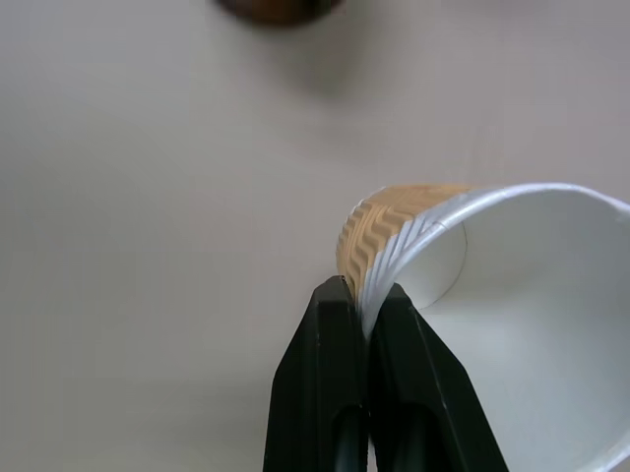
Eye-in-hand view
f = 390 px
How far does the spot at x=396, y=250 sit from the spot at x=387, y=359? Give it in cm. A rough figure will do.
2 cm
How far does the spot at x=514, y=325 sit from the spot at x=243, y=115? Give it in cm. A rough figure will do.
17 cm
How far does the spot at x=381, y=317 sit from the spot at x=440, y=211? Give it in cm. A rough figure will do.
2 cm
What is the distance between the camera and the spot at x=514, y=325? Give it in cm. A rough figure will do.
13 cm
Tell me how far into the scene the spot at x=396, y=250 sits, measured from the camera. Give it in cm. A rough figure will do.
7 cm
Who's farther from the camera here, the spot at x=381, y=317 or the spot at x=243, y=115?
the spot at x=243, y=115
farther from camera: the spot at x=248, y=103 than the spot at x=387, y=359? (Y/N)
Y
